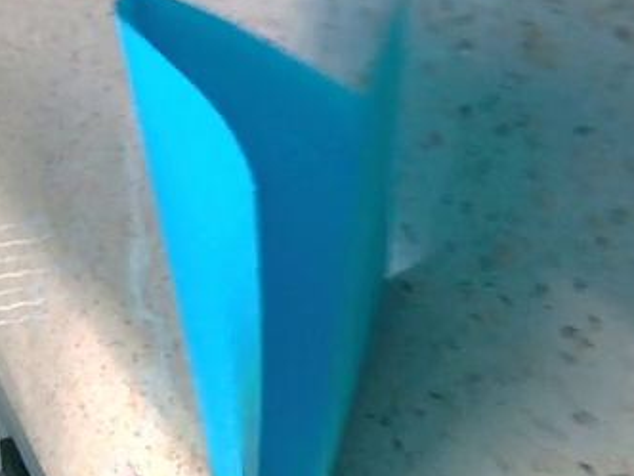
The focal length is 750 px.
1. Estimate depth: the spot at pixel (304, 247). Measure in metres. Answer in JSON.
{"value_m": 0.148}
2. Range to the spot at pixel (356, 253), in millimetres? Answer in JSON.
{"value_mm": 150}
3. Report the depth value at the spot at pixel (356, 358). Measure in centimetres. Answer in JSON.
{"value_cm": 16.2}
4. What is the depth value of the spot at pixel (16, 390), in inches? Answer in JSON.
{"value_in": 21.6}
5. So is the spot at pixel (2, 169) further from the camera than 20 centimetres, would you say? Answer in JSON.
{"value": true}
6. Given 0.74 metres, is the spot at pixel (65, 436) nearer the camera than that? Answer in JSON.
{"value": true}
